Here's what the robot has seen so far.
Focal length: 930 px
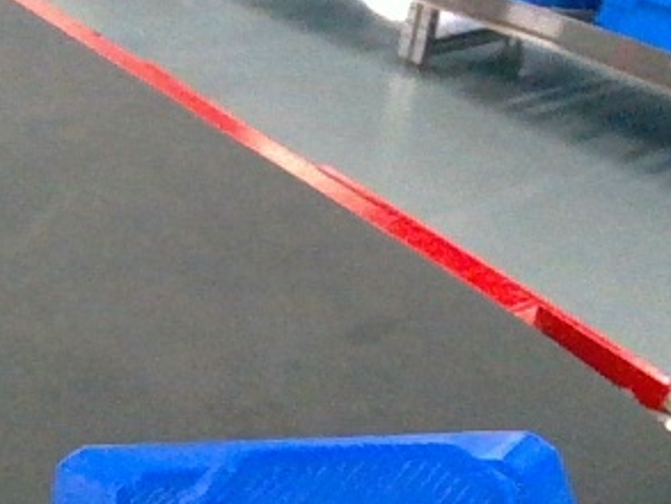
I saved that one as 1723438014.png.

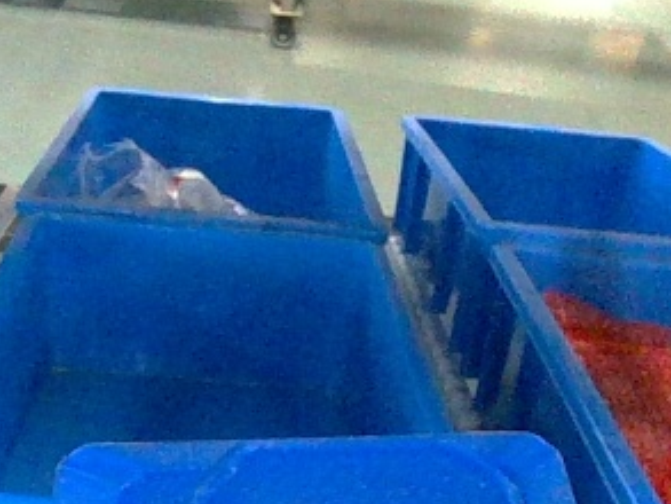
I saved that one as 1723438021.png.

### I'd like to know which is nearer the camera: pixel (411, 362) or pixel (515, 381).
pixel (411, 362)

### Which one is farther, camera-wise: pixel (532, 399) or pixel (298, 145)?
pixel (298, 145)

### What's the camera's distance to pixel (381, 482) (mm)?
75

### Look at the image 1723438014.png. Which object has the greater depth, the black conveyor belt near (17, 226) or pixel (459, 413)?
black conveyor belt near (17, 226)

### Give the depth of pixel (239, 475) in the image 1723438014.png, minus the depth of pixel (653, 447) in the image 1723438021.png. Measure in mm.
-631

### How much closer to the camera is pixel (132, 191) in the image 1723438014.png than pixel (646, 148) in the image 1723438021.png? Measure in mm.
621

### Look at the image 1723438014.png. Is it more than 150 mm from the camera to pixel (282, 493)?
nope

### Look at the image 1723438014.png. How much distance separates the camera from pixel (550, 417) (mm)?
533

